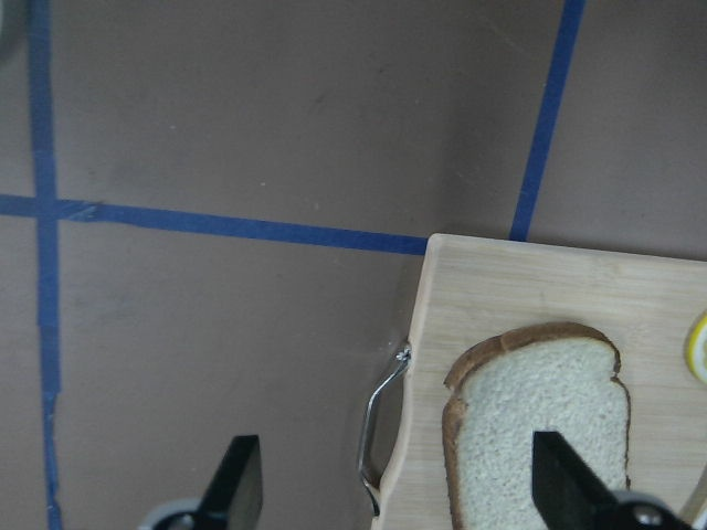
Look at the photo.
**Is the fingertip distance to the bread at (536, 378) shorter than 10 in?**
Yes.

